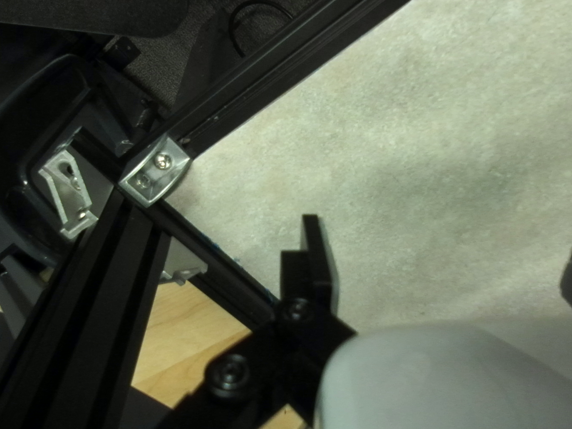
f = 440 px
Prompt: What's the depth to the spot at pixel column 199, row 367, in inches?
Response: 13.5 in

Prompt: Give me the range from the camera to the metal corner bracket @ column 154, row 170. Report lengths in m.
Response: 0.223 m

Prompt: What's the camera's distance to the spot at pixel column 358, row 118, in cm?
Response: 22.1 cm

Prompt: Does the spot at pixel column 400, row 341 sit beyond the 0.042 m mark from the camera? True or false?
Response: true

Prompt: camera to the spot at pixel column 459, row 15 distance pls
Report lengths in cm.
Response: 19.4 cm

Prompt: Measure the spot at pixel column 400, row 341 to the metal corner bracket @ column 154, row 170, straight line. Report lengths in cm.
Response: 17.4 cm

